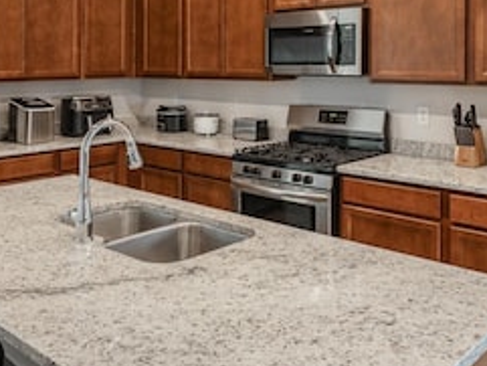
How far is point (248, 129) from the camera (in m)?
4.742
